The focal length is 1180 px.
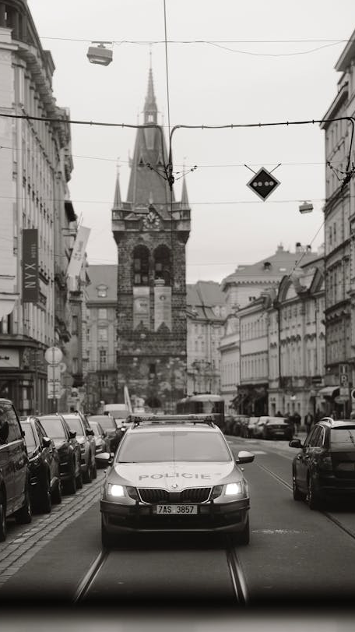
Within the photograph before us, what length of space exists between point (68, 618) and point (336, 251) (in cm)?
6828

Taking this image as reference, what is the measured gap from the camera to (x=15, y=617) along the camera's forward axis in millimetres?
9354

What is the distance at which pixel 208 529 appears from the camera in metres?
13.7

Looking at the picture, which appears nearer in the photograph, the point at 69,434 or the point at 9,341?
the point at 69,434

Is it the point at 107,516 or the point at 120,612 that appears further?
the point at 107,516

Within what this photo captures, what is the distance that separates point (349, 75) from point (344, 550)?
58218 millimetres

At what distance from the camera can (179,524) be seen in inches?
537

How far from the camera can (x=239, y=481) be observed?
1403 centimetres

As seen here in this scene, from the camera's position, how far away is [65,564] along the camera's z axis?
12.5 meters

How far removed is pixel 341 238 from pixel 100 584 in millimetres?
65588

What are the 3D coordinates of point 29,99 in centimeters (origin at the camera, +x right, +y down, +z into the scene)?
(-806, -1182, 6463)

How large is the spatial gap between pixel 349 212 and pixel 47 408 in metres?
21.3

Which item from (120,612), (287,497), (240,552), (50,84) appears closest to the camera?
(120,612)

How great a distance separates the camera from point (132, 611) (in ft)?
31.2

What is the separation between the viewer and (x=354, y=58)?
217 ft

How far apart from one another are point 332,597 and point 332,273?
69.7m

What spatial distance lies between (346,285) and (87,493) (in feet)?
163

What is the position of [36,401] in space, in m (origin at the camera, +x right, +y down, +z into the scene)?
(-7.39, 4.50, 62.17)

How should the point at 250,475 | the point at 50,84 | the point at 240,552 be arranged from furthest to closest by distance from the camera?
the point at 50,84
the point at 250,475
the point at 240,552

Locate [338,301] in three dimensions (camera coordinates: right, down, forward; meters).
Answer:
(10.25, -0.89, 75.49)

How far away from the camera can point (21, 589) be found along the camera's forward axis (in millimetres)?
10540

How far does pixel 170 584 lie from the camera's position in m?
10.8

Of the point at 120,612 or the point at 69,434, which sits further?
the point at 69,434
